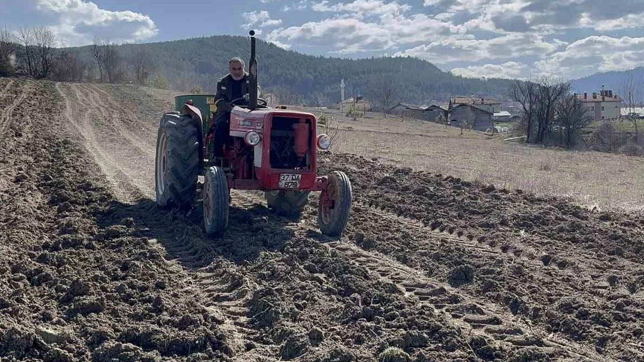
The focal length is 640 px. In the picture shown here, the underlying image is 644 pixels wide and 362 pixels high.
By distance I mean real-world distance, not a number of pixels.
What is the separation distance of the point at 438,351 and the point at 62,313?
2.96 m

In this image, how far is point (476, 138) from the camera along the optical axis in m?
45.6

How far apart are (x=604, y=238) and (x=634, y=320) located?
3239 mm

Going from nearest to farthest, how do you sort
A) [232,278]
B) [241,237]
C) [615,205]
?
[232,278] < [241,237] < [615,205]

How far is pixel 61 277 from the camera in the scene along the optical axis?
5886 mm

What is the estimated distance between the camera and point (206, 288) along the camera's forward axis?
6.12m

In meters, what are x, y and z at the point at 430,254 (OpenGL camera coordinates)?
(1.25, -0.84, -7.35)

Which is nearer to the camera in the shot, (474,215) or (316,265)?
(316,265)

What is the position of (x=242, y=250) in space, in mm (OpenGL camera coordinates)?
(-899, -789, -7215)

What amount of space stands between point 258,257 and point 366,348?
245 cm

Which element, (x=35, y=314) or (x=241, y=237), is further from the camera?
(x=241, y=237)

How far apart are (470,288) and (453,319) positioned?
934 millimetres

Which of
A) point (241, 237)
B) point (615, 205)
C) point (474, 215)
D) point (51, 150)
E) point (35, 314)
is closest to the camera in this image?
point (35, 314)

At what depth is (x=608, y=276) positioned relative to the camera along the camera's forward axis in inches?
267

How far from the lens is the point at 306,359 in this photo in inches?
178

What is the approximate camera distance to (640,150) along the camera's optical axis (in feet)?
113

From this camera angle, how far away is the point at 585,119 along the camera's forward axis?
40.6 m

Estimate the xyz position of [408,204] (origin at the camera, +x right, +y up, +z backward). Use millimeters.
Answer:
(1418, -383, -10405)

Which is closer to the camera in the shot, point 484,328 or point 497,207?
point 484,328

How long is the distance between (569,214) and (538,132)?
3323 cm

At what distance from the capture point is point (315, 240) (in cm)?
762

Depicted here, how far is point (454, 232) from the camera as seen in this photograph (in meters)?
8.80

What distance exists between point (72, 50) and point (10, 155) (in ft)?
213
